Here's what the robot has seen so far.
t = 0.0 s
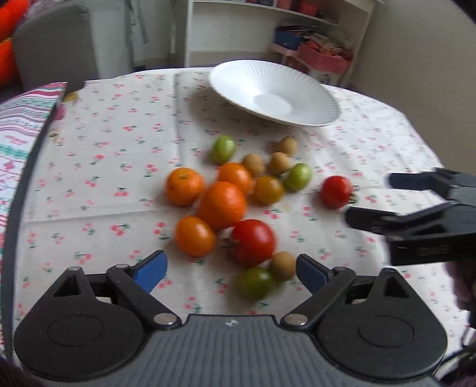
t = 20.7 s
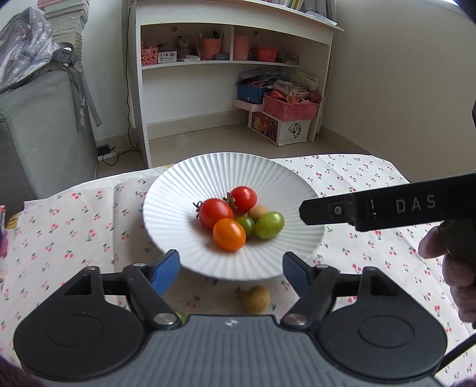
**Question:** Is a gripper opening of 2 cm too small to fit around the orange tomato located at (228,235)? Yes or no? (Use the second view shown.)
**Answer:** yes

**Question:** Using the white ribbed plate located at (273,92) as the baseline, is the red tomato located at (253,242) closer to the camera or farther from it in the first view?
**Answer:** closer

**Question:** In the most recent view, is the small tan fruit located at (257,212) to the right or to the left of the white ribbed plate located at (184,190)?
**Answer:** right

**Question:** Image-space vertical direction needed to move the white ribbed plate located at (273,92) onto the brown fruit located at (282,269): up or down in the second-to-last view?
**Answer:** down

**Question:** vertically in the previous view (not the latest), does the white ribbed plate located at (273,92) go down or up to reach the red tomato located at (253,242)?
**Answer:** down

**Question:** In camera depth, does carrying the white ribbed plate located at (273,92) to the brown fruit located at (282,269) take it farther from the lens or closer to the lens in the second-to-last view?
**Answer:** closer

